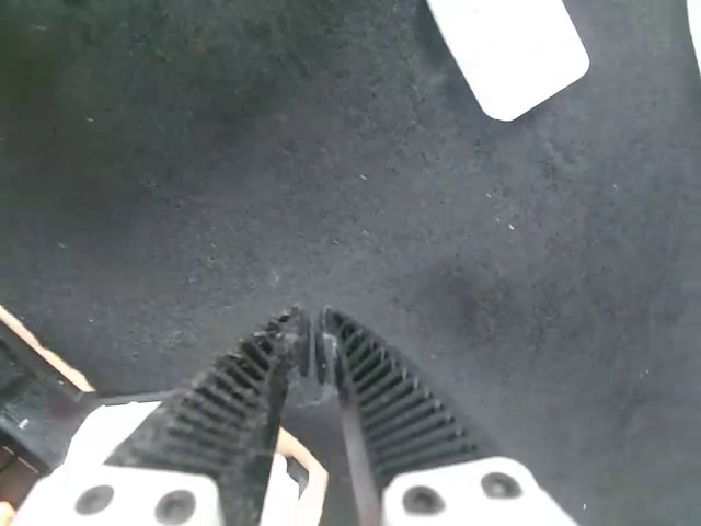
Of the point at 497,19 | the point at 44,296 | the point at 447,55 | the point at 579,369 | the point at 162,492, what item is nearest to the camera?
the point at 162,492

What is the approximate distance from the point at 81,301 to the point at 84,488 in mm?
134

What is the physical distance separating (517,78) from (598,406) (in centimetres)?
15.0

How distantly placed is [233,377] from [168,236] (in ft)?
0.312

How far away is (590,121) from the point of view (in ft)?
0.561

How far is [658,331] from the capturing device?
0.206m

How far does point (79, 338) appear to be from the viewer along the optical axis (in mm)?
195

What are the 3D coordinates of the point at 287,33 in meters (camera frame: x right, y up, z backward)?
(-0.024, 0.073, -0.156)

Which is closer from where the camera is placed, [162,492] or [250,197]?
[162,492]

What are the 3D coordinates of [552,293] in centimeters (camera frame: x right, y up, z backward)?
(7.5, -1.2, -19.6)

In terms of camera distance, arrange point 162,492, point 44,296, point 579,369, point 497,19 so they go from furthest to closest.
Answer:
point 579,369 → point 44,296 → point 497,19 → point 162,492

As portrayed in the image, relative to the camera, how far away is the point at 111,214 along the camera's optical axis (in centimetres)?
17.6

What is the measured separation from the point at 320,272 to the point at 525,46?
10.2cm

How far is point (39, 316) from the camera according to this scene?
190 mm

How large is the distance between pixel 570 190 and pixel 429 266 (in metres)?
0.058

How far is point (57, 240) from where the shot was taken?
0.179 m

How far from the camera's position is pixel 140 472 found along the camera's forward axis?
0.077 metres

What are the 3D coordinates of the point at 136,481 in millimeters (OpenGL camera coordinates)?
(-34, -33, -74)

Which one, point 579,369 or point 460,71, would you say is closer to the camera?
point 460,71

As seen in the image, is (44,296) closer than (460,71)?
No

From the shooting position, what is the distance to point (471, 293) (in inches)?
7.66

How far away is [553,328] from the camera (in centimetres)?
20.2

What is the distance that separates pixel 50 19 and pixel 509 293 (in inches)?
7.19
